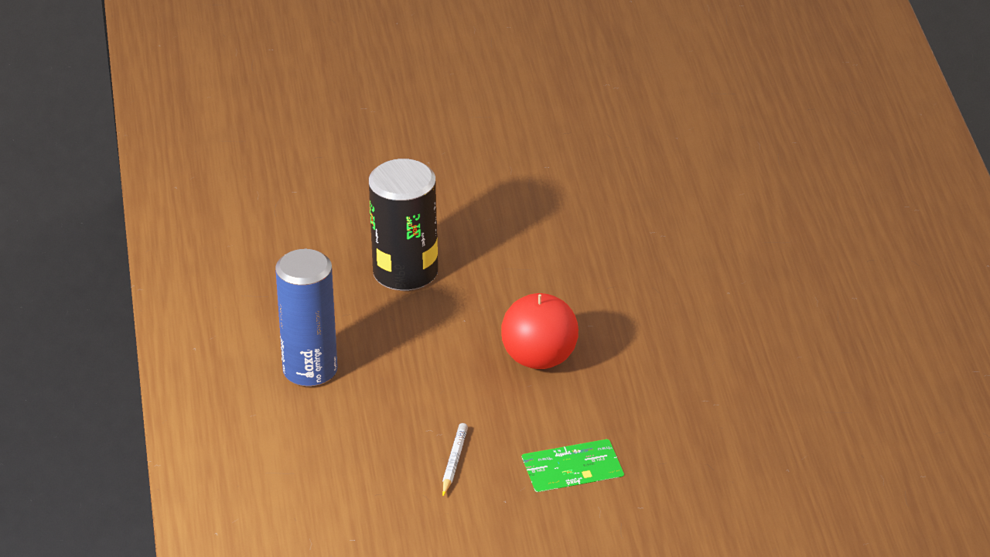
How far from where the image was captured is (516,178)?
10.672 feet

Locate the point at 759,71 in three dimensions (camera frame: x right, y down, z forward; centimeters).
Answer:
(29.1, -22.7, 340.1)

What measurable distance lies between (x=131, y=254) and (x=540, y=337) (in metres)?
0.46

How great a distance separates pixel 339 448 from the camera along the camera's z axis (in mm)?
2923

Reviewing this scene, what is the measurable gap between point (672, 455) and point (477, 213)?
42.0 cm

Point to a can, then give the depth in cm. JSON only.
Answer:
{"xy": [306, 317], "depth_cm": 293.4}

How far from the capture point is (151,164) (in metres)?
3.28

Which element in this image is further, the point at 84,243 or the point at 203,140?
the point at 84,243

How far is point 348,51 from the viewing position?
11.288ft

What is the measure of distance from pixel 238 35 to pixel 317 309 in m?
0.62

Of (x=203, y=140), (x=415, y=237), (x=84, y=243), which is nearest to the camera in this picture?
(x=415, y=237)

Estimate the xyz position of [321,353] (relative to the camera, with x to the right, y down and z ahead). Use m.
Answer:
(-0.166, 0.072, 2.967)

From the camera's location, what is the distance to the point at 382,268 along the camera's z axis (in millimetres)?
3095

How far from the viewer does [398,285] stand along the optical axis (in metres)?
3.10

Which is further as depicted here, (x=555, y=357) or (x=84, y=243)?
(x=84, y=243)

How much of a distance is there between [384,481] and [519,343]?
19.8 centimetres

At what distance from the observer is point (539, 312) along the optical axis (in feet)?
9.75

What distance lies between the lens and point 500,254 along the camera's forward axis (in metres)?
3.15
